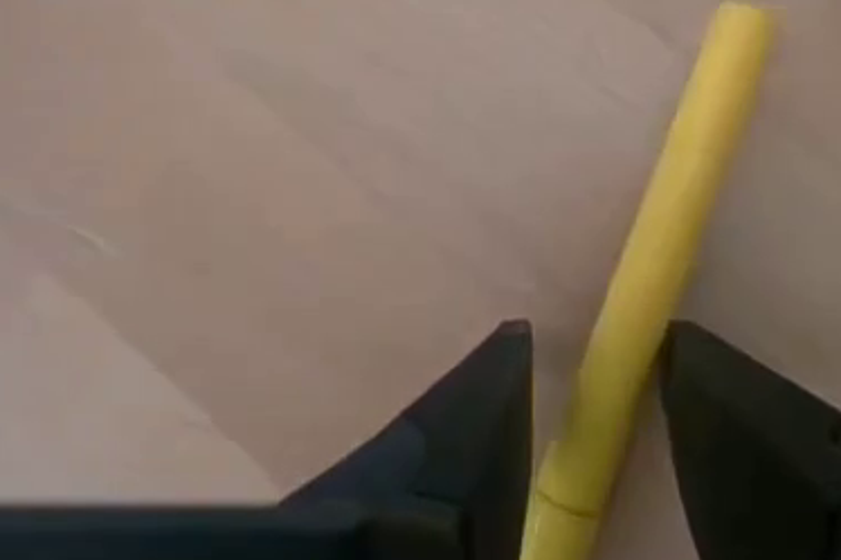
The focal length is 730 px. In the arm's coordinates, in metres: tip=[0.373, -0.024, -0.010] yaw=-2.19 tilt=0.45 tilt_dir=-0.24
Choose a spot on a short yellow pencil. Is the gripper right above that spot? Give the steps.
Short yellow pencil: pixel (583, 459)
Where the gripper would land: (603, 353)
Gap right in the image ≈ -0.002 m
Gap up in the image ≈ -0.014 m
Image right, in the arm's axes = (cos(yaw), sin(yaw)) = (cos(-2.19), sin(-2.19)) = (-0.580, -0.814)
Image up, in the arm's axes = (-sin(yaw), cos(yaw)) = (0.814, -0.580)
Move = gap right × image right + gap up × image up = -0.002 × (-0.580, -0.814) + (-0.014) × (0.814, -0.580) = (-0.010, 0.010) m
New position = tip + move = (0.373, -0.024) + (-0.010, 0.010) = (0.363, -0.014) m
Distance to move = √((-0.010)² + 0.010²) = 0.014 m
Lined up (within 0.02 m)? 0.014 < 0.02, so yes
